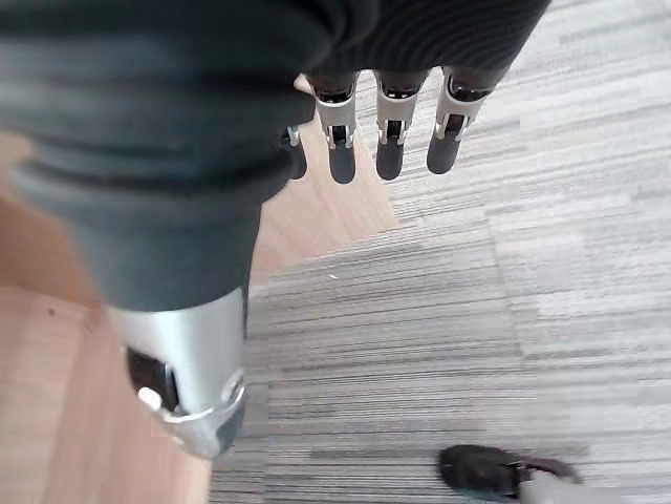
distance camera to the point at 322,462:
21.9 inches
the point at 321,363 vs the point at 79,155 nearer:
the point at 79,155
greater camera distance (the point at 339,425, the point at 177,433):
the point at 339,425
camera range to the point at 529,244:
22.4 inches
